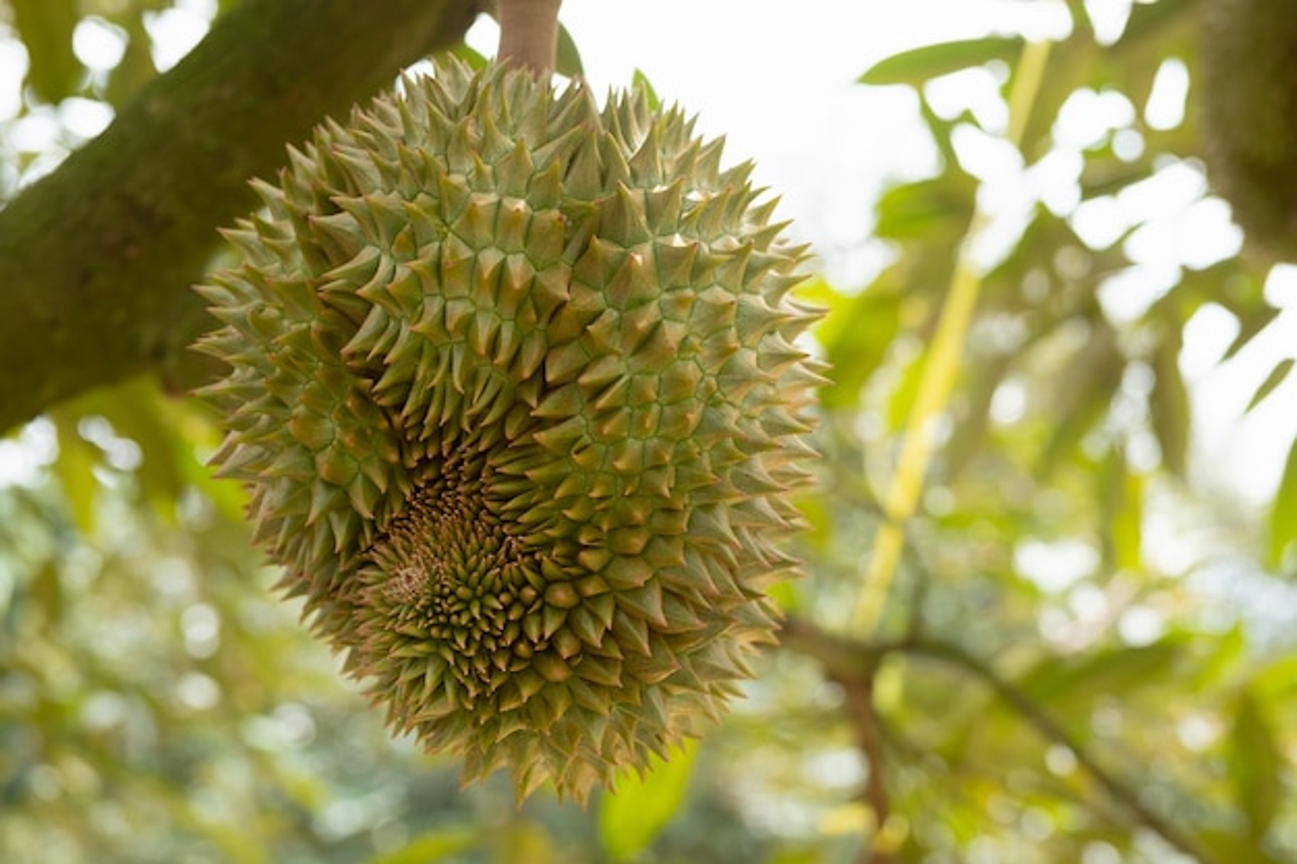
what is distance between point (398, 556) and the durian fruit at (523, 415)
A) 0.066 m
B) 0.040 m
A) 0.066 m
Of the blurred leaf at (939, 61) and the durian fruit at (523, 415), which lies nearer to the camera?
A) the blurred leaf
B) the durian fruit
B) the durian fruit
Which sits further from the lens, point (1090, 320) or point (398, 556)?
A) point (398, 556)
B) point (1090, 320)
B) point (1090, 320)
What's the spatial distance between point (1090, 320) and the blurred leaf at (939, 61)?
A) 0.201 m
B) 0.144 m
C) 0.282 m
A) 0.201 m
Does point (378, 506) sit beyond the 0.3 m mark from the camera?
A) Yes
B) No
A) Yes
Calculate the distance from point (378, 506) to point (371, 318).
A) 0.019 m
B) 0.069 m
C) 0.036 m
D) 0.010 m
B) 0.069 m
